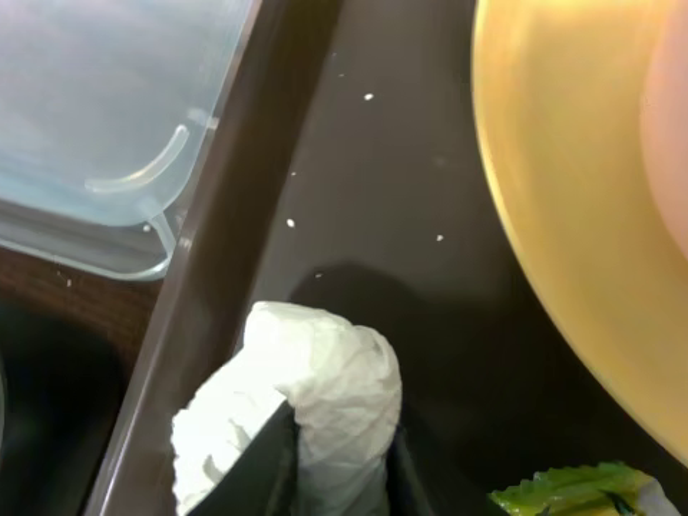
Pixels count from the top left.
What's the range from the camera to the spot at x=135, y=45? Answer in a sentence.
The range from the camera to the spot at x=135, y=45 is 12.5cm.
What's the z-distance of the spot at x=422, y=379 from the camera? Answer in a sentence.
Along the camera's viewing axis, the spot at x=422, y=379 is 10.5cm out.
What depth does the camera see the spot at x=595, y=56 at? Answer in a sentence.
From where the picture was taken, the spot at x=595, y=56 is about 10.0cm away.
From where this photo was taken, how far away is the spot at x=7, y=202? Answer in a sentence.
The spot at x=7, y=202 lies at roughly 12.5cm from the camera.
What is the depth separation between the spot at x=652, y=347 and the spot at x=26, y=222, the farther of the two? Answer in a sentence.
Behind the spot at x=652, y=347, at a greater camera distance, sits the spot at x=26, y=222, by 3.2cm.
What distance separates the spot at x=222, y=300 from the camera? Answer in a sentence.
The spot at x=222, y=300 sits 11.2cm from the camera.
